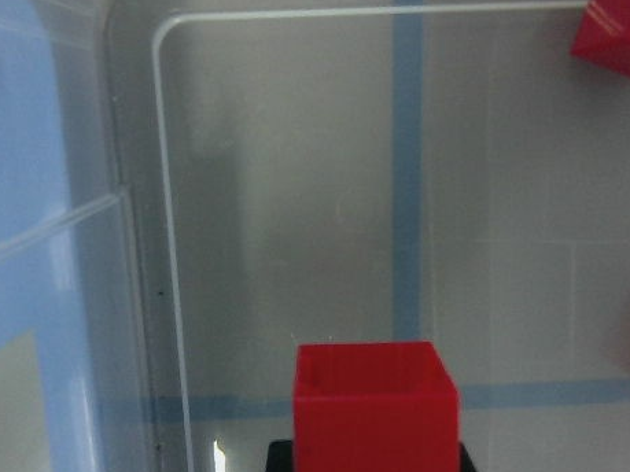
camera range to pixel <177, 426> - 9.2 inches
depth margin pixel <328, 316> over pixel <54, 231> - 1.9 inches
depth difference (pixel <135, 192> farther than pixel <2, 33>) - 2.4 inches
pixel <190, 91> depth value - 8.4 inches
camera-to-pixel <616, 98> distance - 8.5 inches
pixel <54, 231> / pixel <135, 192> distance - 1.7 inches
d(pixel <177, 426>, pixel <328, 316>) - 2.7 inches
